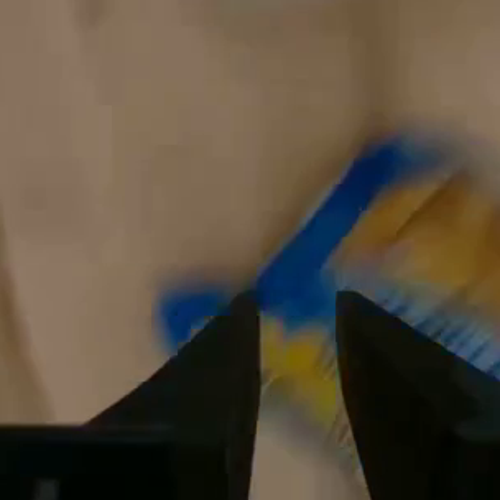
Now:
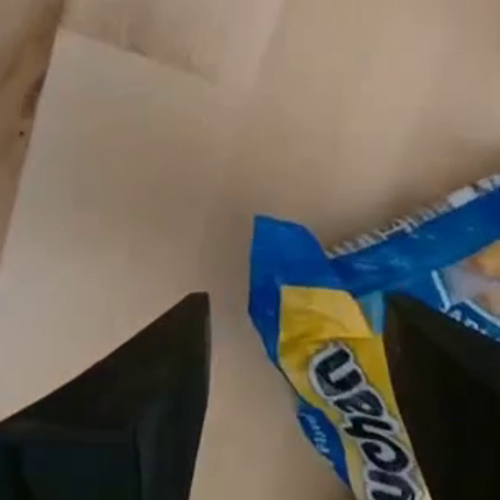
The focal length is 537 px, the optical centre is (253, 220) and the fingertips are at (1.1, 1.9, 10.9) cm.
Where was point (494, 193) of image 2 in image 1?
[342, 184]
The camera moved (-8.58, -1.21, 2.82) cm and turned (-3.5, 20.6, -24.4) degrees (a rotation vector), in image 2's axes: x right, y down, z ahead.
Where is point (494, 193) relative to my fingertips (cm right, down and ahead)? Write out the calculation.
In image 1: (342, 184)
Lens distortion: small
With the camera's turn undone = (342, 184) rotated by (3.5, -20.6, 24.4) degrees = (167, 151)
Parallax in x = 167 − 494 = -327 px
Pixels from centre = 167 − 253 = -86 px
Depth = (focal length × move right − pixels from centre × move ahead) ÷ parallax = (537 × (-8.58) − (-86) × 2.82) ÷ (-327) = (-4607.46 − (-242.52)) ÷ (-327) = -4364.94 ÷ (-327) = 13.3 cm
Right of the camera = (x − centre x) × depth ÷ focal length = (494 − 253) × 13.3 ÷ 537 = 6.0 cm
Down from the camera = (y − centre y) × depth ÷ focal length = (193 − 220) × 13.3 ÷ 537 = -0.7 cm
Offset = (right, down, depth) − fingertips = (6.0, -0.7, 13.3) − (1.1, 1.9, 10.9) = (4.9, -2.6, 2.4) cm
Is that point where the fingertips would close? no
